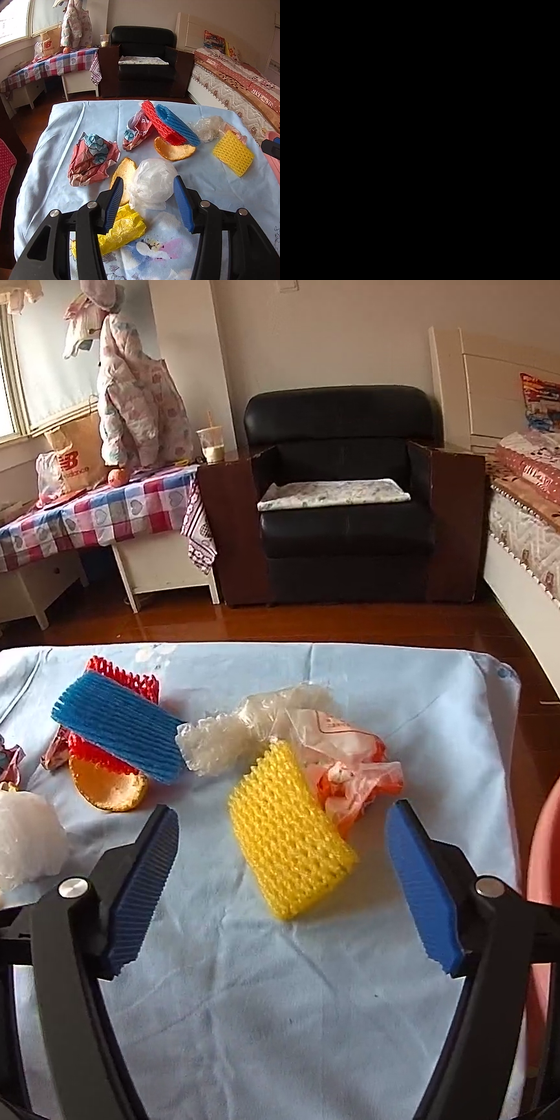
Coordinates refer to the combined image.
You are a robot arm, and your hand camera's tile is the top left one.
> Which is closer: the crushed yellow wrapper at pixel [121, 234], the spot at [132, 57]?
the crushed yellow wrapper at pixel [121, 234]
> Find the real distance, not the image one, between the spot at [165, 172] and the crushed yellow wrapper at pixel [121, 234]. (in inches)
about 3.3 inches
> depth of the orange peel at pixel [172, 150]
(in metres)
about 0.229 metres
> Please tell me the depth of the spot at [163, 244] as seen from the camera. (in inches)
about 4.9 inches
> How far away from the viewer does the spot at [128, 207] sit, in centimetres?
about 14.3 centimetres
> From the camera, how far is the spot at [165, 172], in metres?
about 0.141 metres
